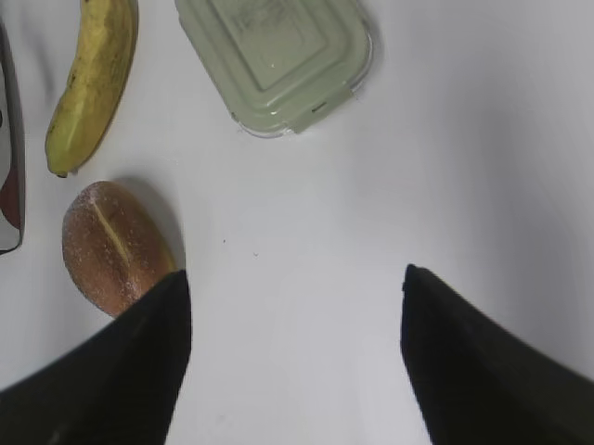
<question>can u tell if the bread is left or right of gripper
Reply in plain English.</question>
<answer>For the bread, it's left.</answer>
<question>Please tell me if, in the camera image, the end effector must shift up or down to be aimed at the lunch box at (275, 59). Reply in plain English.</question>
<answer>Up from the camera's view.</answer>
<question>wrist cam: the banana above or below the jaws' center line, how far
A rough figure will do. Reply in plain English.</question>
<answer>Offset is 0.01 m up.</answer>
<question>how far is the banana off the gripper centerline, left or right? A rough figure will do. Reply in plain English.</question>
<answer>Just about 0.16 m left.</answer>
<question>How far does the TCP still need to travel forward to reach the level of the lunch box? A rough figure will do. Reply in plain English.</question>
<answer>Approximately 0.21 m.</answer>
